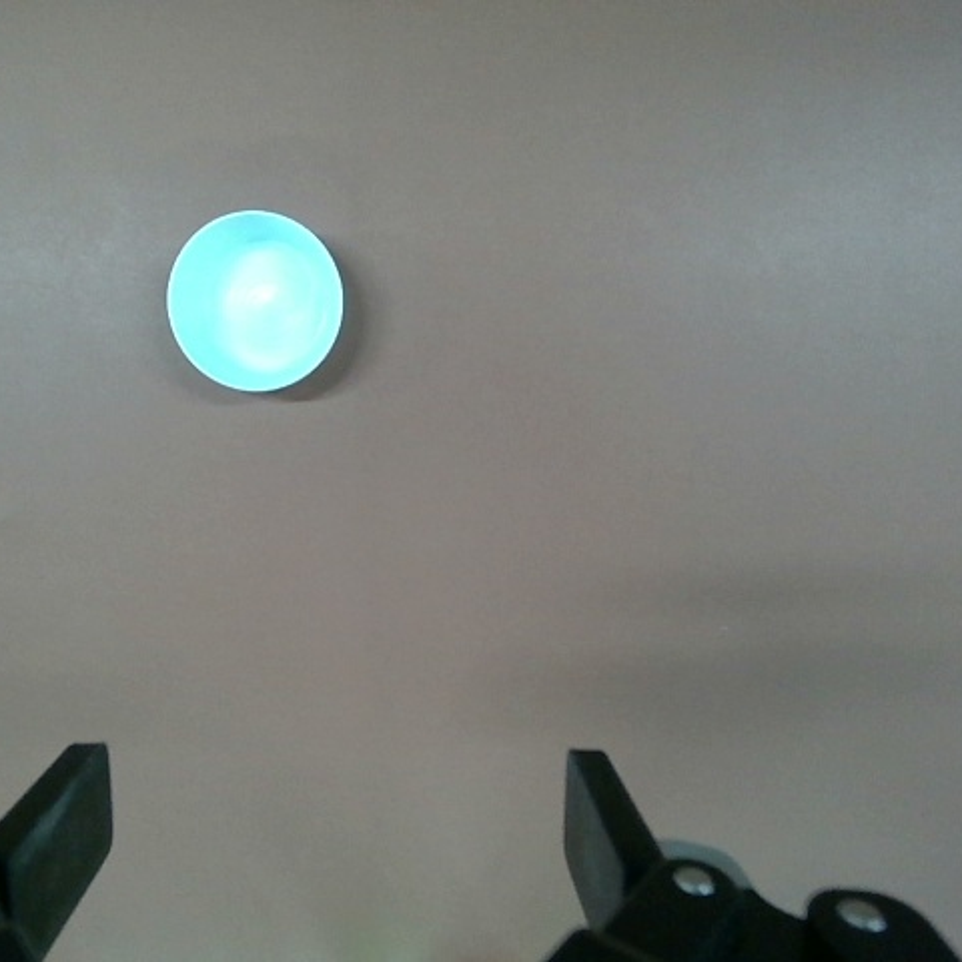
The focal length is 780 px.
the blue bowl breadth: 12 cm
